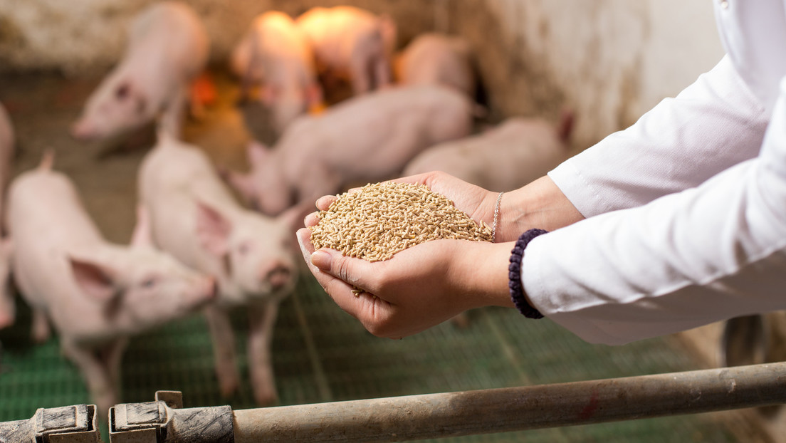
Seen from the camera, the silver chain bracelet at (496, 217) lies at a depth of 0.854m.
The purple beaded bracelet at (517, 275) lies at roughly 0.709m from the camera.
The distance between the camera and pixel (591, 258) comes out to 0.675m.
Measured from the camera, pixel (560, 201) is 0.832m away.
The 3D distance between the silver chain bracelet at (496, 217) and pixel (591, 258) comes to 0.187m.
The depth of pixel (643, 146) is 0.790m.
